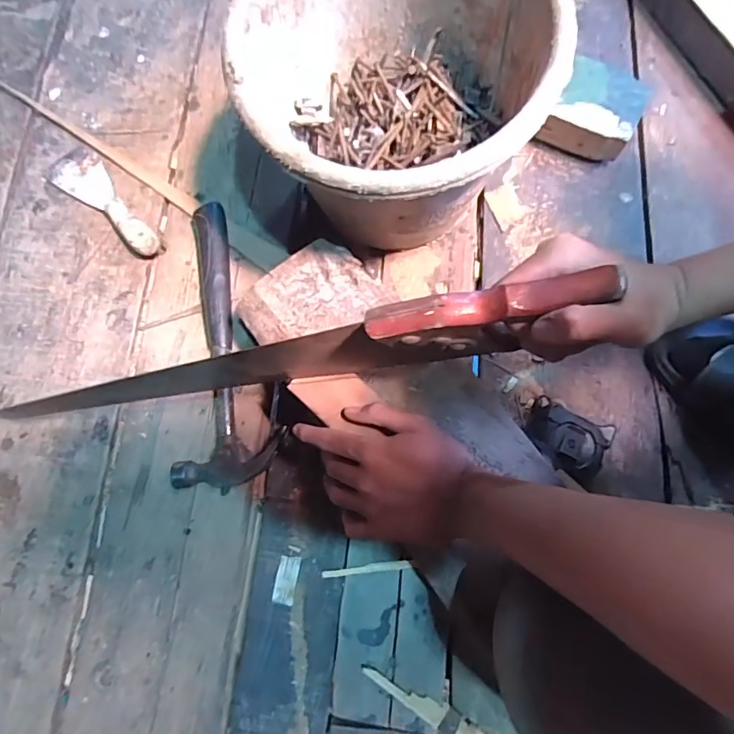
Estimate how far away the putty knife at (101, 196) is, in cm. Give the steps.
Edge pixels: (55, 162), (162, 251)
Physical size parallel to the image plane ≈ 16.6 cm
Apparent size = √((162 − 55)² + (251 − 162)²) = 139 px
Focal length ≈ 490 px
Distance = focal length × physical size ÷ apparent size = 490 × 16.6 ÷ 139 = 58.5 cm
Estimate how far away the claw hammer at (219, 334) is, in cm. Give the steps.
Edge pixels: (217, 201), (193, 486)
Physical size parallel to the image plane ≈ 31.8 cm
Apparent size = √((217 − 193)² + (486 − 201)²) = 286 px
Distance = focal length × physical size ÷ apparent size = 490 × 31.8 ÷ 286 = 54.5 cm
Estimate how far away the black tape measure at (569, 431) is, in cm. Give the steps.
Edge pixels: (526, 412), (608, 449)
Physical size parallel to the image plane ≈ 9.1 cm
Apparent size = √((608 − 526)² + (449 − 412)²) = 90 px
Distance = focal length × physical size ÷ apparent size = 490 × 9.1 ÷ 90 = 49.5 cm
